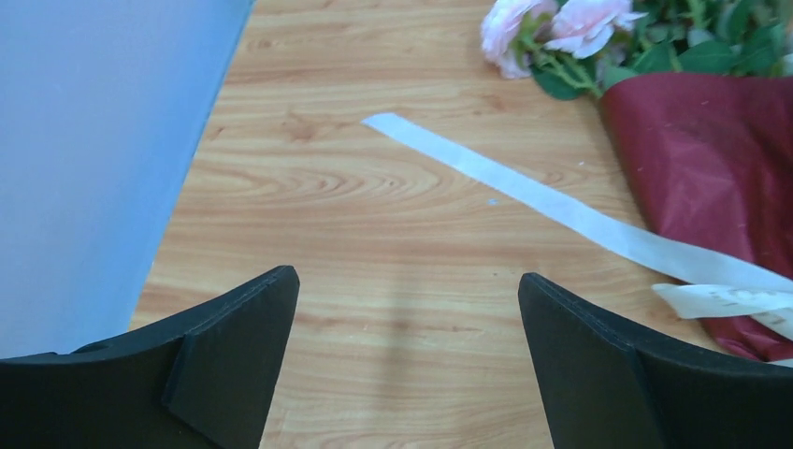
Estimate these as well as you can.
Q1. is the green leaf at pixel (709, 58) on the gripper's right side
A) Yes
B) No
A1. A) Yes

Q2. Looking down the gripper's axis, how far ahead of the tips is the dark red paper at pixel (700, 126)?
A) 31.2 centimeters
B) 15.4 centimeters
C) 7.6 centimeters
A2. B) 15.4 centimeters

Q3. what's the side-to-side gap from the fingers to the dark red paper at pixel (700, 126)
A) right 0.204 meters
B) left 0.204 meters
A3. A) right 0.204 meters

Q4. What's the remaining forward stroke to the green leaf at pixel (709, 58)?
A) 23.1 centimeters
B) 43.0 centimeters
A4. A) 23.1 centimeters

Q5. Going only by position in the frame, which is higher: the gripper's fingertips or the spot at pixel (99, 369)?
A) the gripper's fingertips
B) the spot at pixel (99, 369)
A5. A) the gripper's fingertips

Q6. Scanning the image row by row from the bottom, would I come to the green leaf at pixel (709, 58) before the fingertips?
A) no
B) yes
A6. A) no

